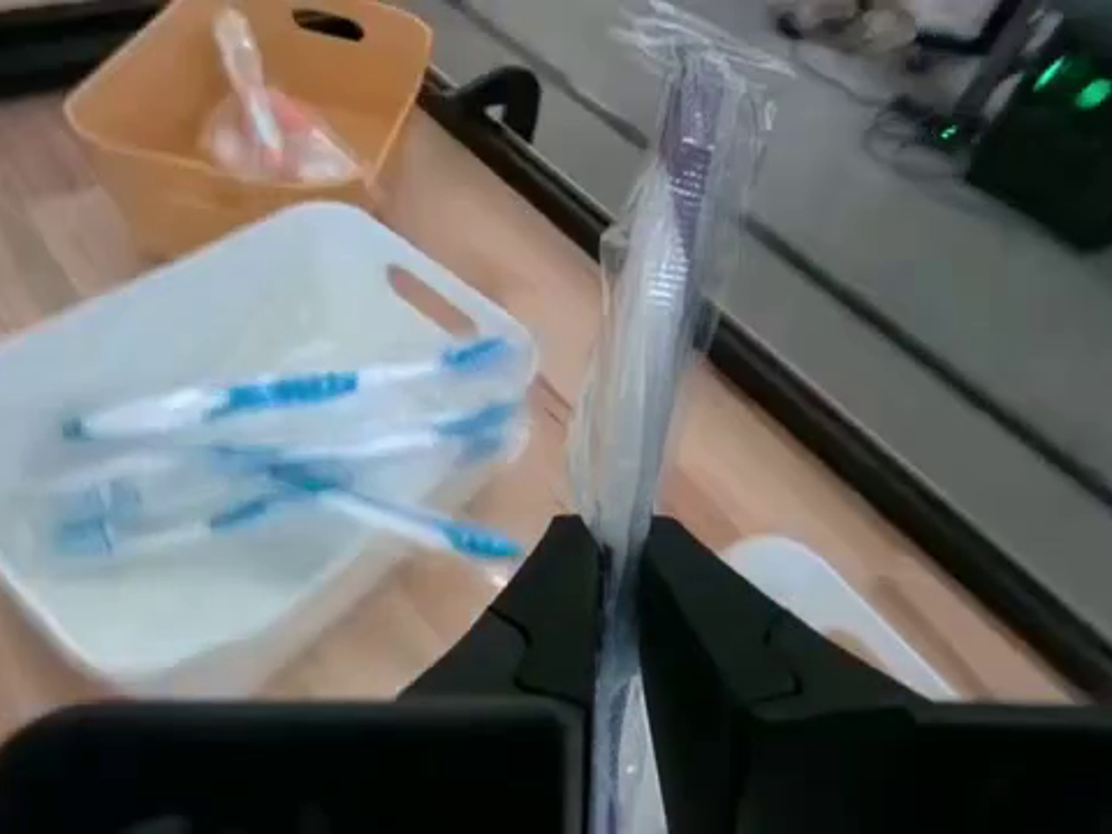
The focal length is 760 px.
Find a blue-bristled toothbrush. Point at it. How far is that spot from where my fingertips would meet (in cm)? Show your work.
Where the fingertips would meet: at (618, 548), depth ≈ 10.9 cm
Blue-bristled toothbrush: at (191, 406), depth ≈ 28.7 cm
Ahead = object depth - fingertip depth = 28.7 - 10.9 = 17.8 cm
Right of the fingertips ≈ -14.6 cm
Down from the fingertips ≈ -2.4 cm
Distance = √(ahead² + right² + down²) = √(17.8² + (-14.6)² + (-2.4)²) = 23.1 cm
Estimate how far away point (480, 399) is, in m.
0.282
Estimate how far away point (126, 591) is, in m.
0.292
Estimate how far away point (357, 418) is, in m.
0.282
